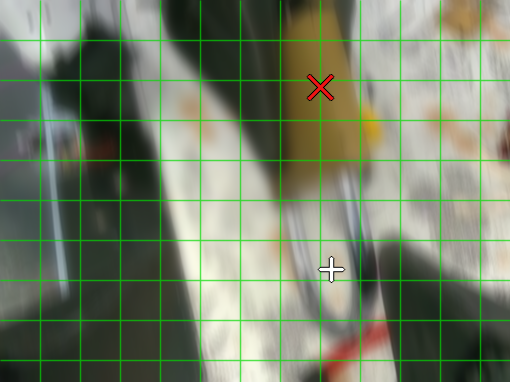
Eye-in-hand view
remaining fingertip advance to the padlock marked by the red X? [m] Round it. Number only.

0.03

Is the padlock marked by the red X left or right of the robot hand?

right

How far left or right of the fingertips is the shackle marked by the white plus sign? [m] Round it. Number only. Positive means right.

0.05

